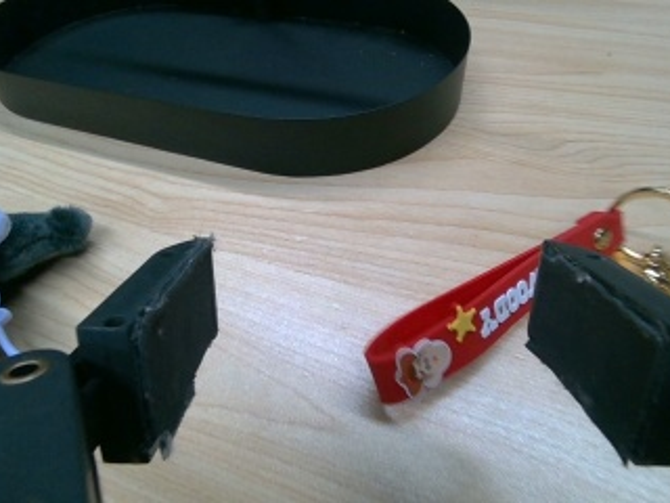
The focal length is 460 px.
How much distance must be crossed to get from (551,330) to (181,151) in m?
0.186

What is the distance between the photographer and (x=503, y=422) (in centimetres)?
12.9

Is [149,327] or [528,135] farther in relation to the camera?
[528,135]

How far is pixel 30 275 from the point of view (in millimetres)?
176

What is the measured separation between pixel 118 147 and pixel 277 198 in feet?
0.311

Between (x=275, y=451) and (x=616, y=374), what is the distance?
9.0 centimetres

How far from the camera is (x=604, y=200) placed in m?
0.184

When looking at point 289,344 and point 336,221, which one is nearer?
point 289,344

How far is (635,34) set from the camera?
0.274 meters

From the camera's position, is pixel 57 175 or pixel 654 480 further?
pixel 57 175

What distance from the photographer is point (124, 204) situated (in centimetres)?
20.0

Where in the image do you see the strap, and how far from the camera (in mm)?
[463,323], 128 mm

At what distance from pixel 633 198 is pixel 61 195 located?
24.7cm

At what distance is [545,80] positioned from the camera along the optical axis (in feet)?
0.806

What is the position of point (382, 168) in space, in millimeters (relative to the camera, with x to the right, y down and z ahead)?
(21, -37, 205)

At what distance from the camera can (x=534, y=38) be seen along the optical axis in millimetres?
277

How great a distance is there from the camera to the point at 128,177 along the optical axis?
0.213m

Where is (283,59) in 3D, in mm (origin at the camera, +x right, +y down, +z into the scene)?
(-31, -115, 273)
